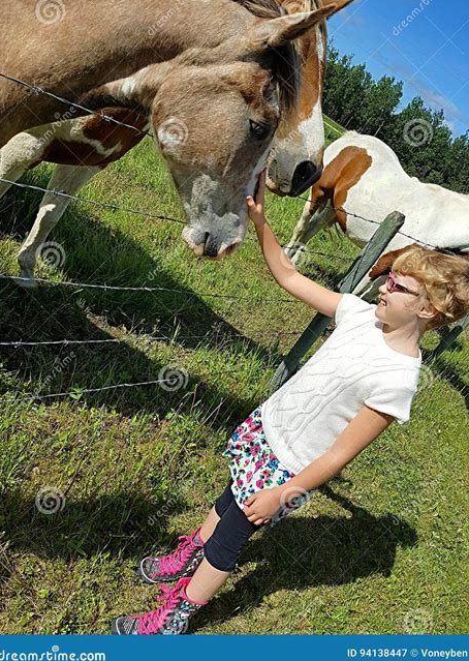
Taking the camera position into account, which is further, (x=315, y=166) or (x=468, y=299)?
(x=315, y=166)

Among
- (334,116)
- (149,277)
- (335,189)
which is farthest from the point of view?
(334,116)

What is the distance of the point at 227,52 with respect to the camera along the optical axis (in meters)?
2.01

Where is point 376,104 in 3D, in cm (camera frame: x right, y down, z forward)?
(1027, -1628, 3903)

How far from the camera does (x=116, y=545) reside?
2367 mm

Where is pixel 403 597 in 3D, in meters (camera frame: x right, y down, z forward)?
(0.97, 1.52, 3.11)

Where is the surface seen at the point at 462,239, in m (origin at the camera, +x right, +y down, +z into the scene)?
(2.56, -1.02, 6.08)

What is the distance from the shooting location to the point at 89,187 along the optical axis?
18.5 ft

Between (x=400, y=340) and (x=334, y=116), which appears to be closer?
(x=400, y=340)

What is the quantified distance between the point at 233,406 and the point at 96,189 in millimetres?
3313

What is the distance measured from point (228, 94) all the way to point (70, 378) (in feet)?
5.90

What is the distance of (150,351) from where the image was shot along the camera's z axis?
3695 millimetres

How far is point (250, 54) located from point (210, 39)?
0.17m

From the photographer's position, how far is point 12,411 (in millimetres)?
2646

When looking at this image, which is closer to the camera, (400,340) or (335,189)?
(400,340)

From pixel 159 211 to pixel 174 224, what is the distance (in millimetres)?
649

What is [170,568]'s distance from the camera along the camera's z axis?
2342mm

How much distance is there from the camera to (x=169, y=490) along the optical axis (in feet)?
9.11

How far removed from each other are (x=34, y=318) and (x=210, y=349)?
1282 millimetres

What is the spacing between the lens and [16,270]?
3923 millimetres

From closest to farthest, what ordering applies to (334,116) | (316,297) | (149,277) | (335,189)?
(316,297)
(149,277)
(335,189)
(334,116)

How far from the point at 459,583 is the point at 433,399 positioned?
2517mm

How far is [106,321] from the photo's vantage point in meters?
3.85
